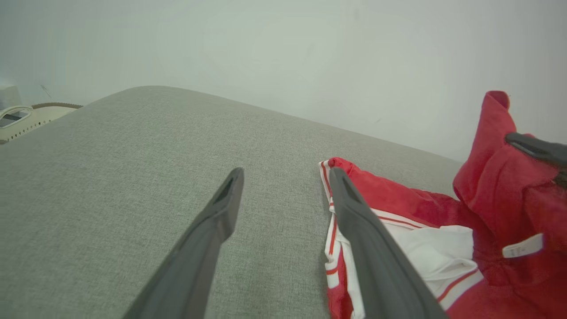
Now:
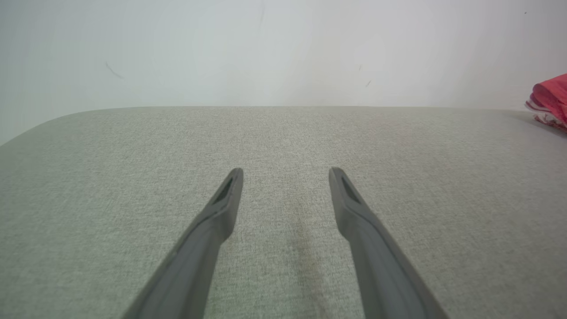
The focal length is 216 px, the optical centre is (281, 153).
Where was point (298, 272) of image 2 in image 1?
[306, 195]
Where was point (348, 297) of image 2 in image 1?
[328, 210]
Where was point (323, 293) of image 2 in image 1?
[317, 206]
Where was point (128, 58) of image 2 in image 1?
[204, 56]
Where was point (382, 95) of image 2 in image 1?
[386, 132]
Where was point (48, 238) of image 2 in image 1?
[178, 149]
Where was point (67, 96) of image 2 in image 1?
[149, 70]
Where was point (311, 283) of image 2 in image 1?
[312, 201]
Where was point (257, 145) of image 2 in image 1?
[291, 137]
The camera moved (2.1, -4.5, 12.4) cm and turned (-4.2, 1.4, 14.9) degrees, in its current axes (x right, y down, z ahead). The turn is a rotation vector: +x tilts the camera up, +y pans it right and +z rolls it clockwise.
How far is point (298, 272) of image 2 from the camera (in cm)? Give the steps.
Same point in image 1: (306, 195)
Lens distortion: small
With the camera's turn undone = (306, 195) rotated by (4.2, -1.4, -14.9) degrees = (308, 172)
Parallax in y = 172 − 272 = -100 px
Pixels from centre = 172 − 153 = 19 px
Depth = (focal length × move down − pixels from centre × move ahead) / parallax = (216 × (-4.5) − 19 × 12.4) / (-100) = (-972 − 235.6) / (-100) = -1207.6 / (-100) = 12.1 cm
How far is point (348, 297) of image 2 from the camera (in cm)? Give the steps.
Same point in image 1: (328, 210)
Lens distortion: small
With the camera's turn undone = (328, 210) rotated by (4.2, -1.4, -14.9) degrees = (333, 180)
Parallax in y = 180 − 297 = -117 px
Pixels from centre = 180 − 153 = 27 px
Depth = (focal length × move down − pixels from centre × move ahead) / parallax = (216 × (-4.5) − 27 × 12.4) / (-117) = (-972 − 334.8) / (-117) = -1306.8 / (-117) = 11.2 cm
